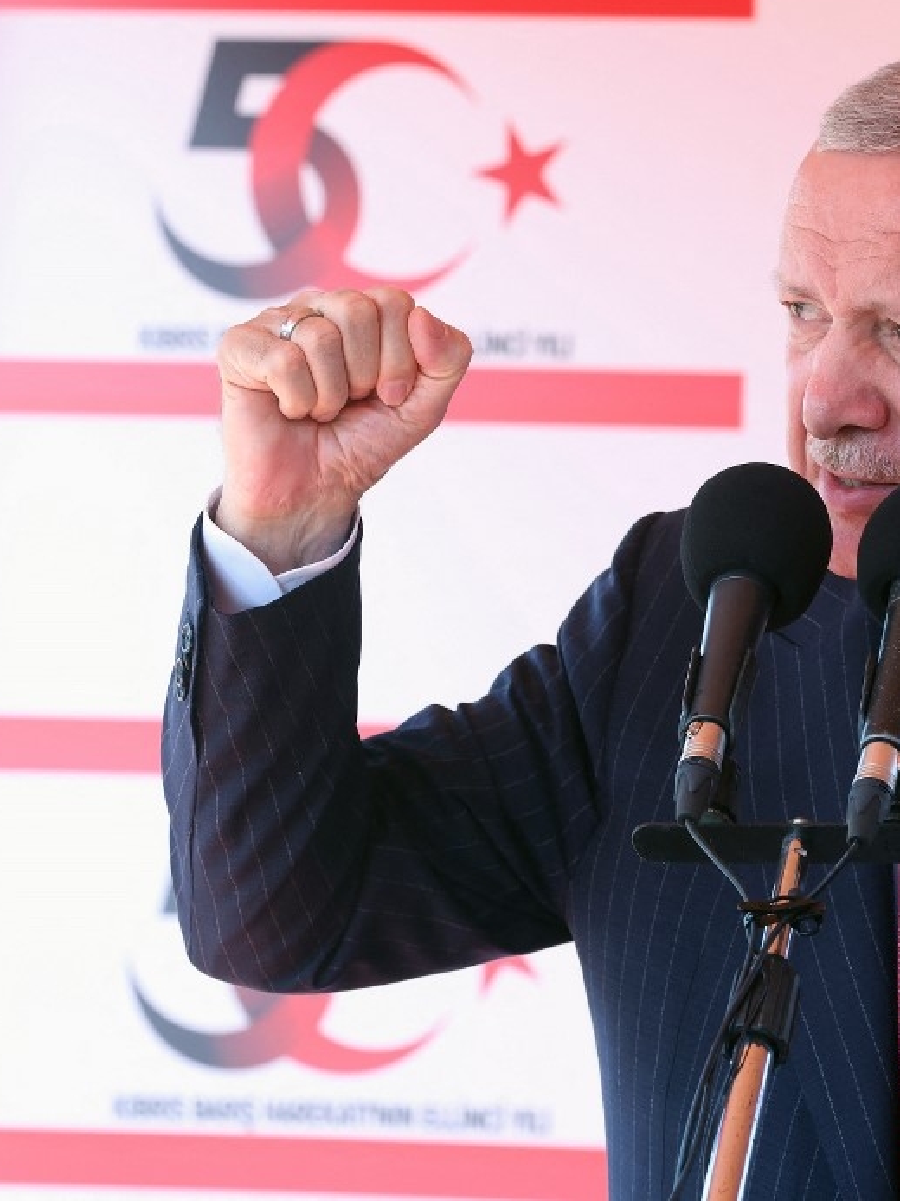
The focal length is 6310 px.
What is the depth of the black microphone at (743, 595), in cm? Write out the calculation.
Edge pixels: (725, 468), (718, 814)
Physical span parallel to the image plane ≈ 12.9 cm
Span in pixels = √((725 - 718)² + (814 - 468)²) = 346 px
Distance = focal length × physical span / span in pixels = 6310 × 12.9 / 346 = 235.3 cm
